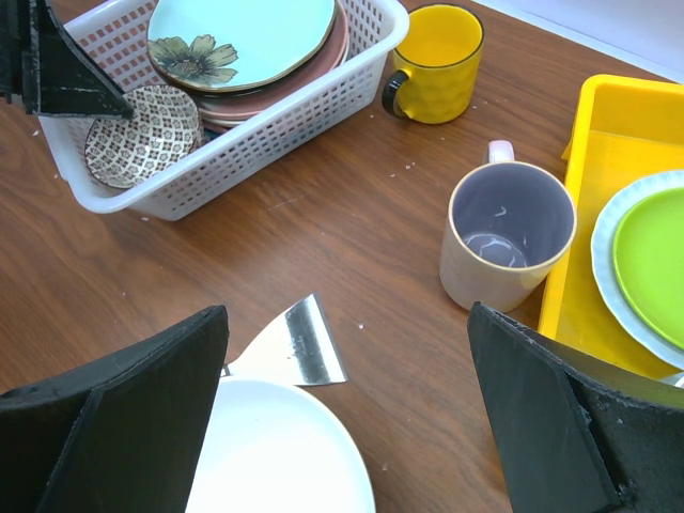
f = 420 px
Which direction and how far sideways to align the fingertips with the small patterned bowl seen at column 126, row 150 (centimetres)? left by 23 cm
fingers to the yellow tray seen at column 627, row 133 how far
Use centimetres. about 42 cm
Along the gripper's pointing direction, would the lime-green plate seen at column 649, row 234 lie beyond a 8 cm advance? yes
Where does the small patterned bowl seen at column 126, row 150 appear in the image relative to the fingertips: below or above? above
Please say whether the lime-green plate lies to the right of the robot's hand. yes
